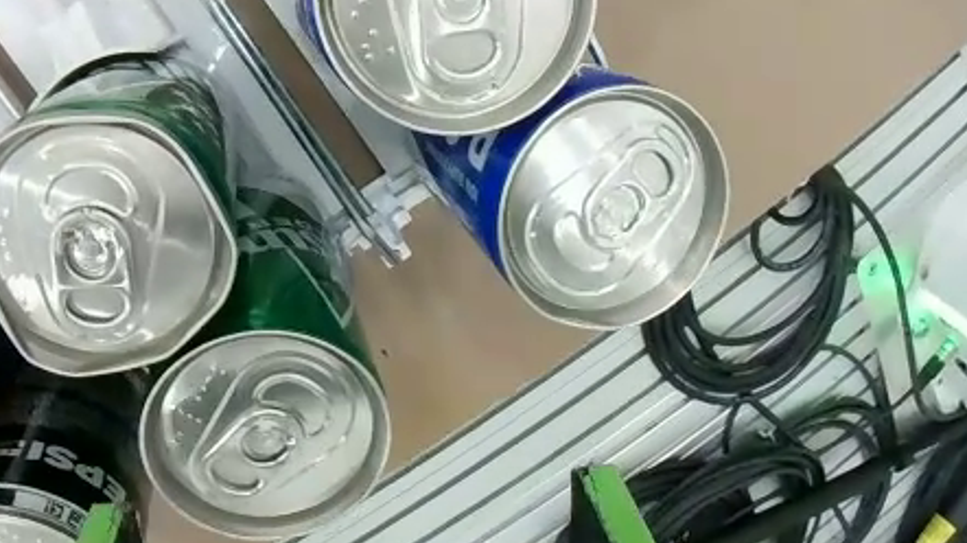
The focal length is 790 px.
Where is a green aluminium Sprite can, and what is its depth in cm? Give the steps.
Location: (268, 425)
Edge pixels: (206, 337), (388, 417)
Span in the image = √((388 − 206)² + (417 − 337)²) = 199 px
Actual span ≈ 4.0 cm
Distance from the camera = focal length × actual span ÷ span in the image = 790 × 4.0 ÷ 199 = 15.9 cm
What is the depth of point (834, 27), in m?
0.29
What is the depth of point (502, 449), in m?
0.52
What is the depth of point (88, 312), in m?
0.14
